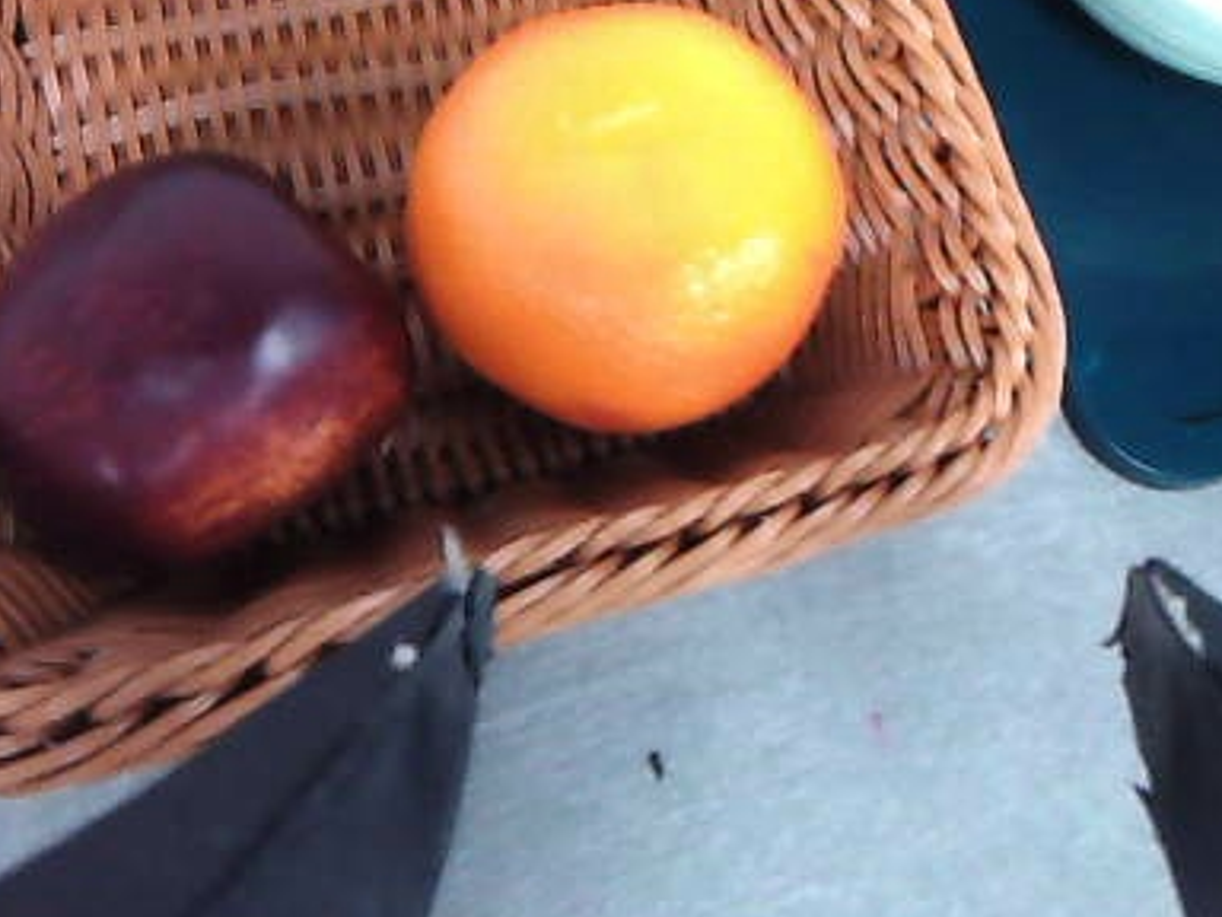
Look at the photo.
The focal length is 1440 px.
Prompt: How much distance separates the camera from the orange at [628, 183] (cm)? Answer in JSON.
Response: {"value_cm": 23.5}

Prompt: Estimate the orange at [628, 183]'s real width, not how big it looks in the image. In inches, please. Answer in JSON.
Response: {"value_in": 2.9}

